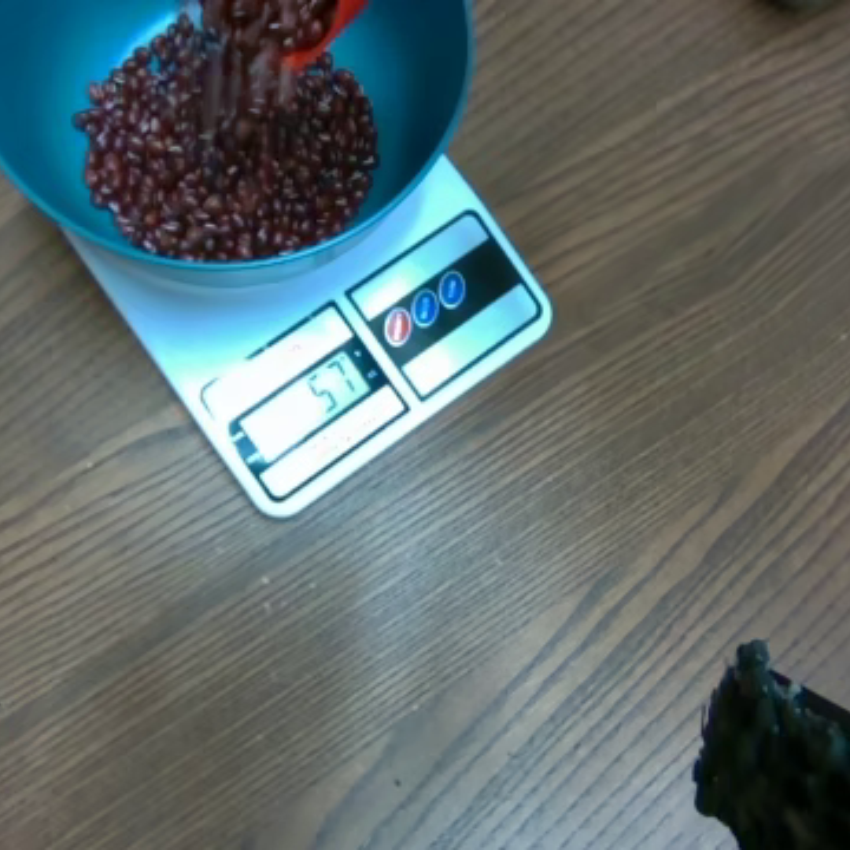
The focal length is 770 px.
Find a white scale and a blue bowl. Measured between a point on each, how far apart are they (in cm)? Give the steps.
White scale: pixel (315, 362), depth ≈ 31.5 cm
Blue bowl: pixel (36, 46), depth ≈ 27.7 cm
Difference in the image plane ≈ 15.0 cm
Depth difference = 31.5 − 27.7 = 3.8 cm
Total distance = √(difference in the image plane² + depth difference²) = √(15.0² + 3.8²) = 15.5 cm
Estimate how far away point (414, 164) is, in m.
0.279
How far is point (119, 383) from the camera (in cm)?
32.7
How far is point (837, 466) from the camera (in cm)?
34.4
